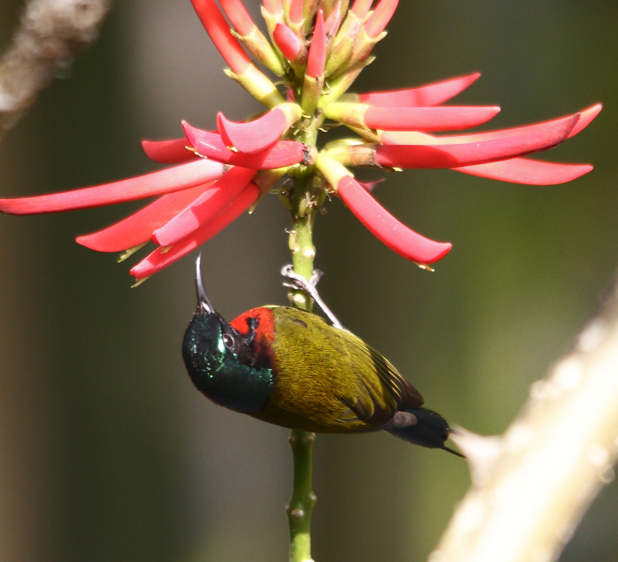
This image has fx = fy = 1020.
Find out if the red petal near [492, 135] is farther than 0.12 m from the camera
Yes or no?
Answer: Yes
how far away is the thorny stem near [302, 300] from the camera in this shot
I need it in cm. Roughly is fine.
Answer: 25
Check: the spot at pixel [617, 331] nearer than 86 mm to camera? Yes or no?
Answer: No
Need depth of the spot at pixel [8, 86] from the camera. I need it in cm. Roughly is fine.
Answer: 22
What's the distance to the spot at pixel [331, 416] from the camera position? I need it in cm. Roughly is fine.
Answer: 30
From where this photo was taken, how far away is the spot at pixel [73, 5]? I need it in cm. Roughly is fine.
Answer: 22
